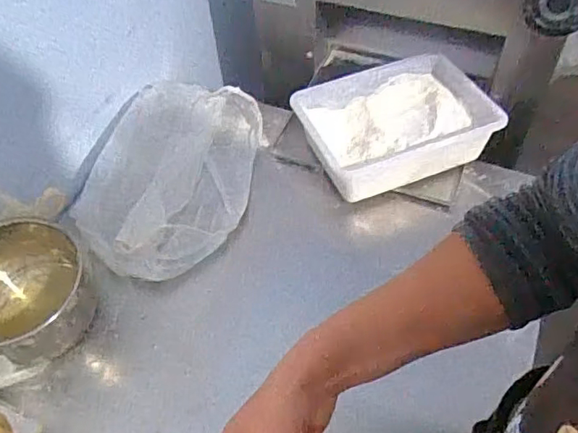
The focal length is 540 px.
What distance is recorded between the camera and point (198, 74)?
1.205 meters

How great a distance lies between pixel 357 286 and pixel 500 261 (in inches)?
20.26

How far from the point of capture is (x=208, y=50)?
3.821 ft

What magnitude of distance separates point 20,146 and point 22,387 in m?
0.377

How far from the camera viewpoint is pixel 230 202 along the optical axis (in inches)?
39.35

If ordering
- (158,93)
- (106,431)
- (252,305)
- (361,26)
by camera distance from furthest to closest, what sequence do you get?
(361,26), (158,93), (252,305), (106,431)

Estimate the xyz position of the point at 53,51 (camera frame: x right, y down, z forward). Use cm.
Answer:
(-38.3, -27.0, 88.3)

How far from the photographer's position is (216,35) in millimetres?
1139

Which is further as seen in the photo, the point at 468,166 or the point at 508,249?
the point at 468,166

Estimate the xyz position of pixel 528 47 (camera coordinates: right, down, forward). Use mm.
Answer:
(436, -308, 987)

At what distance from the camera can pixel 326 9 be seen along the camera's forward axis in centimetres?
105.8

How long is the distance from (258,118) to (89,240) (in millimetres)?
383

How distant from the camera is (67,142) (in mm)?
962

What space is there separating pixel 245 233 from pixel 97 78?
0.425 m

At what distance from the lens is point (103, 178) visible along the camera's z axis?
894mm

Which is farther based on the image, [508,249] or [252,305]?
[252,305]

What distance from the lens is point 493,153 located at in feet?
3.771

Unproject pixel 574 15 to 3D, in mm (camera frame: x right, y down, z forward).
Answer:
(423, -297, 803)

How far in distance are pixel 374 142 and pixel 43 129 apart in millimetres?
564

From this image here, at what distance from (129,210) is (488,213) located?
617 mm

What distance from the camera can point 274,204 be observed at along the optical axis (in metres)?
0.953

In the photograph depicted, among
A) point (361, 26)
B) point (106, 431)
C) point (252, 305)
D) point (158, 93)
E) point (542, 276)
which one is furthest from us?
point (361, 26)

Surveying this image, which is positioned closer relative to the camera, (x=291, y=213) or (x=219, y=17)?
(x=291, y=213)
